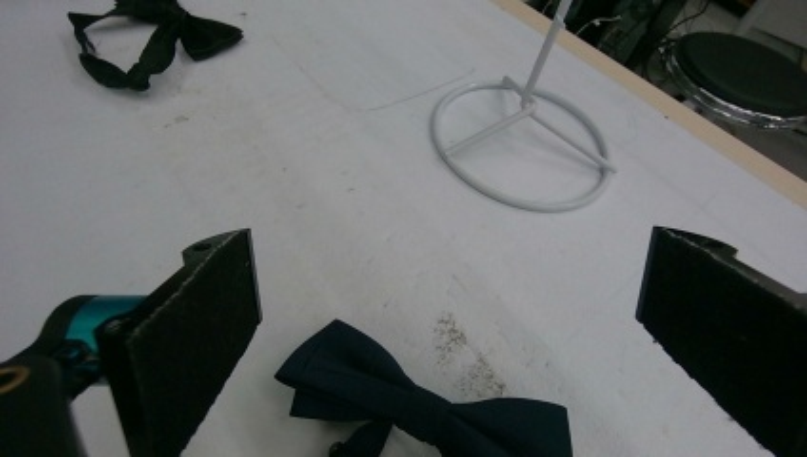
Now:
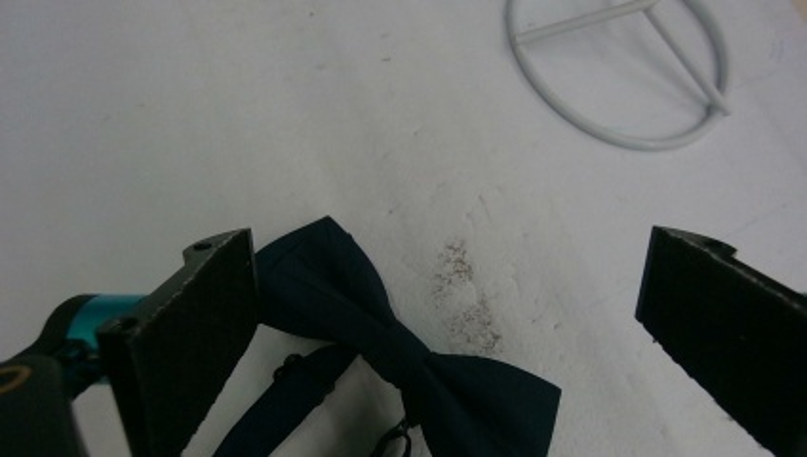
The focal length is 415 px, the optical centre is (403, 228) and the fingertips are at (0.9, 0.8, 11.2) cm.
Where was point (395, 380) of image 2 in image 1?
[429, 437]
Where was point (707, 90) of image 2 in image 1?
[595, 159]
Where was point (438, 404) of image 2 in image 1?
[472, 446]
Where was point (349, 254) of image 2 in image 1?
[362, 343]
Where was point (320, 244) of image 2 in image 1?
[337, 341]
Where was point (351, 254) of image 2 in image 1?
[364, 343]
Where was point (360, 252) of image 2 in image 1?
[371, 340]
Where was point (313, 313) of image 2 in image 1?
[348, 393]
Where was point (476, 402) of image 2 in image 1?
[502, 435]
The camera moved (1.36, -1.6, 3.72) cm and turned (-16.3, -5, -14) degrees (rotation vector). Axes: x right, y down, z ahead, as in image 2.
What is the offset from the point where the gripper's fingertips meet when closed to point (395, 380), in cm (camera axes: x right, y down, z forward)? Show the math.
Match in image 1: (429, 437)
Lens distortion: small
Without the rotation = (429, 437) rotated by (16.3, 5, 14) degrees = (428, 310)
Disparity in y = 310 − 380 = -70 px
Pixels from centre = 310 − 228 = 82 px
Depth = (focal length × move down − pixels from centre × move ahead) / disparity = (415 × (-1.6) − 82 × 3.72) / (-70) = (-664 − 305.04) / (-70) = -969.04 / (-70) = 13.8 cm
Right of the camera = (x − centre x) × depth / focal length = (395 − 403) × 13.8 / 415 = -0.3 cm
Down from the camera = (y − centre y) × depth / focal length = (380 − 228) × 13.8 / 415 = 5.1 cm
From the fingertips = (right, down, depth) − fingertips = (-0.3, 5.1, 13.8) − (0.9, 0.8, 11.2) = (-1.2, 4.3, 2.6) cm
Would closing now pinch that exact spot? no
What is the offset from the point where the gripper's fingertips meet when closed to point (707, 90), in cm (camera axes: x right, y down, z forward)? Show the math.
Match in image 1: (595, 159)
Lens distortion: small
Without the rotation = (595, 159) rotated by (16.3, 5, 14) degrees = (686, 85)
Disparity in x = 686 − 707 = -21 px
Pixels from centre = 686 − 403 = 283 px
Depth = (focal length × move right − pixels from centre × move ahead) / disparity = (415 × 1.36 − 283 × 3.72) / (-21) = (564.4 − 1052.76) / (-21) = -488.36 / (-21) = 23.3 cm
Right of the camera ≈ 17.2 cm
Down from the camera ≈ -7.9 cm
From the fingertips = (right, down, depth) − fingertips = (17.2, -7.9, 23.3) − (0.9, 0.8, 11.2) = (16.3, -8.7, 12.1) cm
Would closing now pinch that exact spot? no
